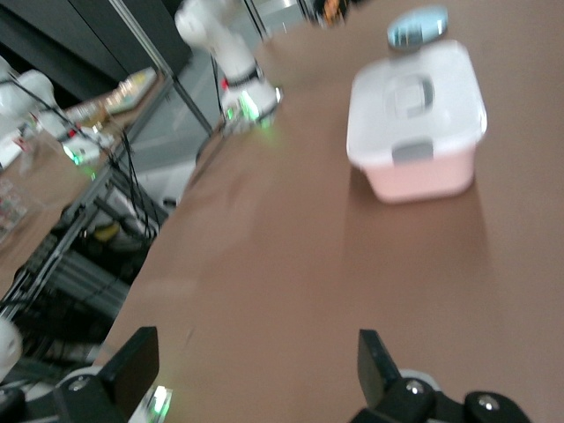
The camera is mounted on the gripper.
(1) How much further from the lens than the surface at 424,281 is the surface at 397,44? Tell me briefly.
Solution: 0.516 m, approximately.
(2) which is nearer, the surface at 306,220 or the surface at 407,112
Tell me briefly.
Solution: Looks like the surface at 407,112.
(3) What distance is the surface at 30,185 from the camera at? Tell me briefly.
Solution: Depth: 1.509 m.
